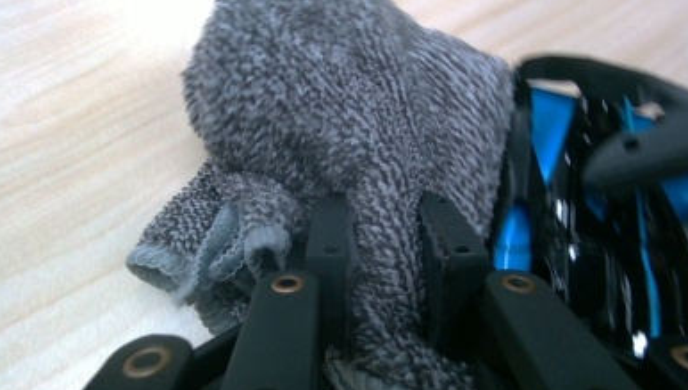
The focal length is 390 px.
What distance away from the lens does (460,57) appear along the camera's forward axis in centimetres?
9.9

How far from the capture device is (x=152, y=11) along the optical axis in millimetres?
149

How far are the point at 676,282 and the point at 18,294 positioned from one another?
173 mm

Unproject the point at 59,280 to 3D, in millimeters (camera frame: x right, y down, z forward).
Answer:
(-80, 24, 108)

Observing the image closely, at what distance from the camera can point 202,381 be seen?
0.200 feet

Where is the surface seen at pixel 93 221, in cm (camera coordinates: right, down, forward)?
(-7.5, 0.8, 11.5)

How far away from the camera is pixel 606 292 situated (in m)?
0.088

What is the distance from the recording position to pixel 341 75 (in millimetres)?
85

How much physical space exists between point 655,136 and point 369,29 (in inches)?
2.69

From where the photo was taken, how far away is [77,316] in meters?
0.105

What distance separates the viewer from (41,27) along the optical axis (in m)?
0.141

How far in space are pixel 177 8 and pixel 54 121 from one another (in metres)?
0.063

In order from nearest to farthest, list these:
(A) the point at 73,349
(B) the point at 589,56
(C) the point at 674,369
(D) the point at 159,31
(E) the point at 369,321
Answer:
(C) the point at 674,369 < (E) the point at 369,321 < (A) the point at 73,349 < (D) the point at 159,31 < (B) the point at 589,56

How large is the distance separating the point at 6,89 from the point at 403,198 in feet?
0.456

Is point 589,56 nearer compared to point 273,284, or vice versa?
point 273,284

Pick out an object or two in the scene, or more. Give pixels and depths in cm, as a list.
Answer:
- grey knitted cloth (359,120): 8.4 cm

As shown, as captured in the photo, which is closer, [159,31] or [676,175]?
[676,175]

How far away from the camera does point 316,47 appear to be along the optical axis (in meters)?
0.085
